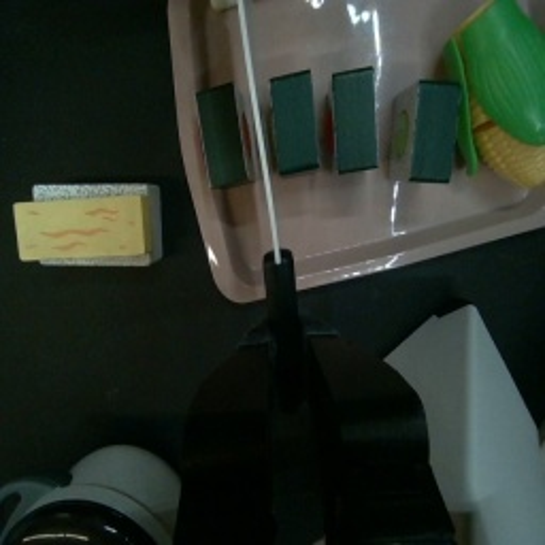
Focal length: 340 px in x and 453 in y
Q: What distance is the spot at <56, 41> from the camera at? Spell it out.
A: Two hundred twenty-three millimetres.
Q: What's the distance from my viewpoint to the tray seen at <322, 235>? Spell it out.
A: Two hundred nineteen millimetres.
Q: Measure how far the spot at <56, 41> and the tray seen at <322, 235> are from each other. Spell it out.
A: Two hundred four millimetres.
